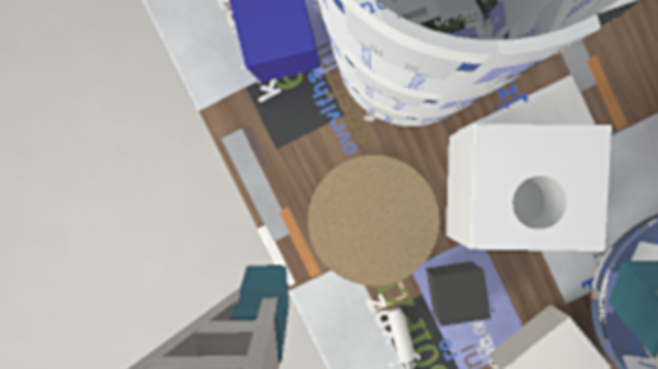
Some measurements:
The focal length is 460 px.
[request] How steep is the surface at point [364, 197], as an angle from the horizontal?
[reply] About 0 deg
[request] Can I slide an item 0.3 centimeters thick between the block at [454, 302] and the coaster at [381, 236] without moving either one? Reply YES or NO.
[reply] YES
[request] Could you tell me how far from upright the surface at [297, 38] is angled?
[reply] About 90 deg
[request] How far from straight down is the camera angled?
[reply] About 4 deg
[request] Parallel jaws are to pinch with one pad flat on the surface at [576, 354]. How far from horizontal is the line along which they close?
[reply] About 90 deg
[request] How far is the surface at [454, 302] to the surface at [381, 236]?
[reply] About 7.3 centimeters
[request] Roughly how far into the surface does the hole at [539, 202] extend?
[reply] About 3.4 centimeters
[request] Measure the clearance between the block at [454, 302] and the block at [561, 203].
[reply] About 2.0 centimeters
